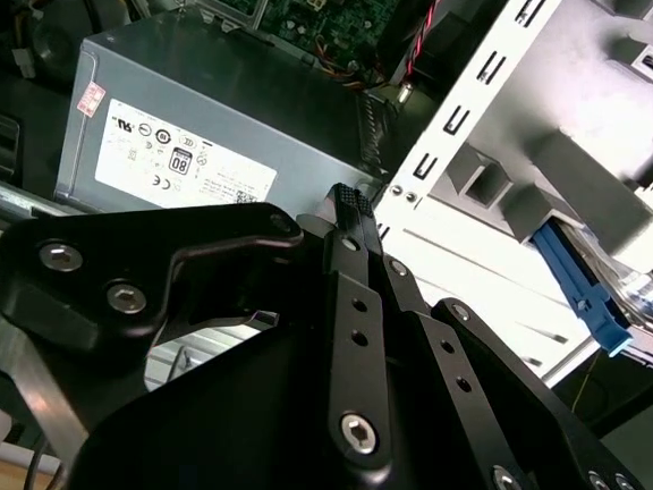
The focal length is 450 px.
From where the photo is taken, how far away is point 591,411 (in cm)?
174.0

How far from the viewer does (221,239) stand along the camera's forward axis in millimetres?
96

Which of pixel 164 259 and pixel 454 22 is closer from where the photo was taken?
pixel 164 259

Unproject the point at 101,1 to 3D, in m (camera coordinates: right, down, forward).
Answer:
(-0.155, -0.167, 0.303)

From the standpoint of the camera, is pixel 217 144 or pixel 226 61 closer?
pixel 217 144

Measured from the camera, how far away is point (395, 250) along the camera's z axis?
1.371ft

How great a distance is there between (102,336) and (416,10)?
23.3cm

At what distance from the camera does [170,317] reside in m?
0.091

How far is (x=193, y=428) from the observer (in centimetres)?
6.2

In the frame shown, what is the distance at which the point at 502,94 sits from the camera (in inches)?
13.07

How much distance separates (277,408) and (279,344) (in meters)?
0.016

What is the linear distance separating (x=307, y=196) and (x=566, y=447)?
15.2cm

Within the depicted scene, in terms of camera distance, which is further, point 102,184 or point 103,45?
point 102,184

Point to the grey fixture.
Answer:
[550,191]

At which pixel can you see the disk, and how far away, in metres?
(583, 294), 0.285 metres

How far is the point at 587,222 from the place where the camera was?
27.1 centimetres

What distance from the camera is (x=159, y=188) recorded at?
0.701 ft

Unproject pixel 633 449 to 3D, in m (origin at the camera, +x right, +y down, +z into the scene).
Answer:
(1.168, 0.780, 1.699)

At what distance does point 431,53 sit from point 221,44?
0.440ft
